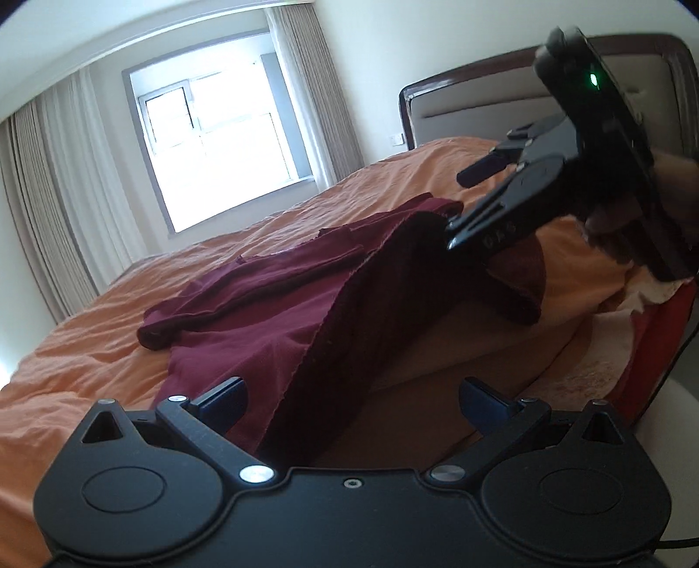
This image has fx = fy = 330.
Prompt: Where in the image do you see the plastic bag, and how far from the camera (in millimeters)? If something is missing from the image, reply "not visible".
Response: not visible

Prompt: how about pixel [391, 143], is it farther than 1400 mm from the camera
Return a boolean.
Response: True

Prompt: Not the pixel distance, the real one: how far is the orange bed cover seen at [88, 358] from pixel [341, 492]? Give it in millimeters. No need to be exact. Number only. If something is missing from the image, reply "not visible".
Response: 556

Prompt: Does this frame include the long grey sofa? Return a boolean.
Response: False

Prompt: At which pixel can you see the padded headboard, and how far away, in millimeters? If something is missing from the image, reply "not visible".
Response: [481, 101], 1345 mm

